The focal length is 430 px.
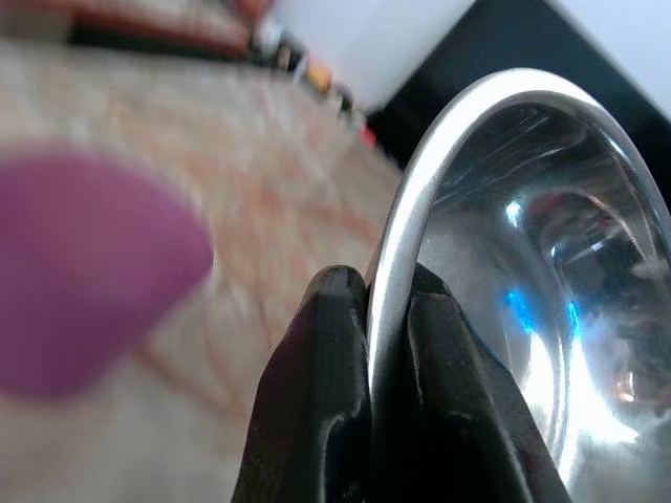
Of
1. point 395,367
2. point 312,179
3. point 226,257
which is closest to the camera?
point 395,367

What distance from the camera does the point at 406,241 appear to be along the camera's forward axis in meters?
0.075

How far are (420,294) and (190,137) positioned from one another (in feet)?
1.231

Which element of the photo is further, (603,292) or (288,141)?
(288,141)

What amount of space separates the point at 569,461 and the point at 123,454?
0.576 feet

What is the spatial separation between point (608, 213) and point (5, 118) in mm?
332

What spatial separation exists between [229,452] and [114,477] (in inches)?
2.09

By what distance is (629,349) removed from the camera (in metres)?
0.165

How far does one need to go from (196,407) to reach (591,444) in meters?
0.173

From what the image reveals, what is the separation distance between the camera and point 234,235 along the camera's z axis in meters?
0.332

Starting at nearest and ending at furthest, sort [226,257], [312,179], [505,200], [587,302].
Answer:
1. [505,200]
2. [587,302]
3. [226,257]
4. [312,179]

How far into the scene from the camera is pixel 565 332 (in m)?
0.171

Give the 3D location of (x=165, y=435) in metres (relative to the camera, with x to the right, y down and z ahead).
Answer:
(-0.077, 0.080, 0.188)

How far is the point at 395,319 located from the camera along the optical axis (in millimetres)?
71

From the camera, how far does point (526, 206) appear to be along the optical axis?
0.505ft

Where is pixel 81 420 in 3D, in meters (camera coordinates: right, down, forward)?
(-0.104, 0.067, 0.170)

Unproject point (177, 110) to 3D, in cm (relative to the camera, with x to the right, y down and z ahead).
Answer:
(-15.9, -14.3, 41.5)

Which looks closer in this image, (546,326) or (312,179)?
(546,326)

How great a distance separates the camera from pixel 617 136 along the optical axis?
0.136 m

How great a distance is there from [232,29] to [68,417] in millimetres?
825

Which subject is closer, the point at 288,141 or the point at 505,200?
the point at 505,200

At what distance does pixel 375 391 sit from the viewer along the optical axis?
66 mm

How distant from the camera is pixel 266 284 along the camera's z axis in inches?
12.36
